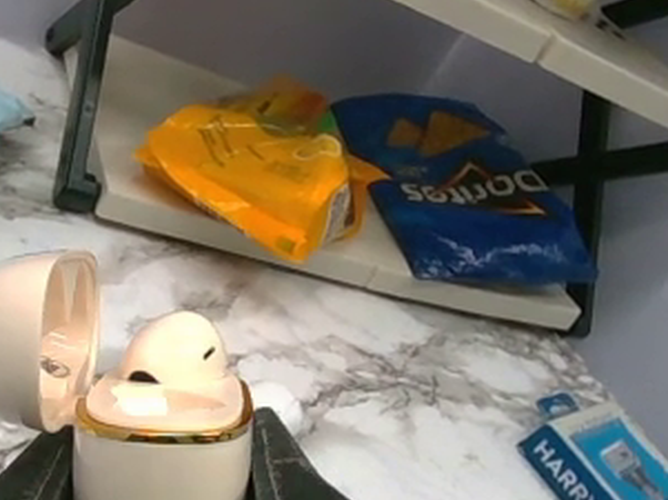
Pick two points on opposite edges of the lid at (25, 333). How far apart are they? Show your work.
Real size ≈ 2.3 cm
Endpoints: (25, 256), (25, 425)
Size in the image = 425 - 256 = 169 px
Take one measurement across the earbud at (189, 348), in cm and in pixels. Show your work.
Real size ≈ 1.5 cm
Endpoints: (127, 348), (225, 348)
Size in the image = 225 - 127 = 98 px
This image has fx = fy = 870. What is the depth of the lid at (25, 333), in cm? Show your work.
Distance from the camera = focal length · real size / size in the image = 870 · 2.3 / 169 = 11.8 cm
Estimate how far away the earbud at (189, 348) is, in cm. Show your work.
Distance from the camera = focal length · real size / size in the image = 870 · 1.5 / 98 = 13.3 cm
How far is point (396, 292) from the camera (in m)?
0.70
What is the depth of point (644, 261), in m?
0.81
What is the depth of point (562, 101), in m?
0.86
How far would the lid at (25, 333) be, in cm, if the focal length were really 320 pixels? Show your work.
Distance from the camera = focal length · real size / size in the image = 320 · 2.3 / 169 = 4.4 cm
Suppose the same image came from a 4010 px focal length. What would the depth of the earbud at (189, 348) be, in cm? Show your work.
Distance from the camera = focal length · real size / size in the image = 4010 · 1.5 / 98 = 61.4 cm
